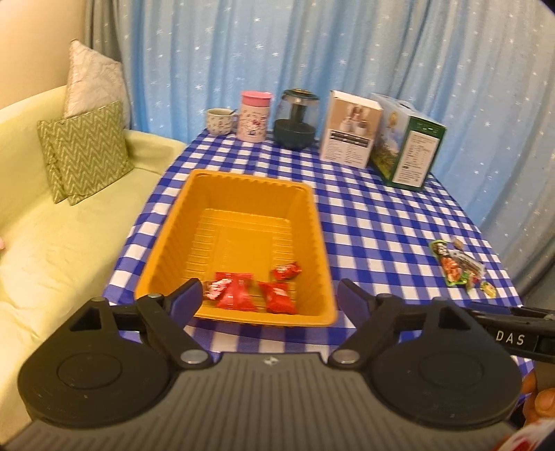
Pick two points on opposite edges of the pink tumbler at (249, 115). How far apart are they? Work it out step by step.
True size: about 8.6 cm
Edge pixels: (238, 114), (268, 118)
Size in the image = sqrt((268 - 238)^2 + (118 - 114)^2) = 30 px
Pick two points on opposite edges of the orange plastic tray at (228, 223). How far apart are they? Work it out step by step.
True size: about 21.8 cm
Edge pixels: (157, 238), (326, 259)
Size in the image = sqrt((326 - 157)^2 + (259 - 238)^2) = 170 px
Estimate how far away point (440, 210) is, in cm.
59.7
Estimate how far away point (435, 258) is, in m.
0.453
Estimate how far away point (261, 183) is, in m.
0.449
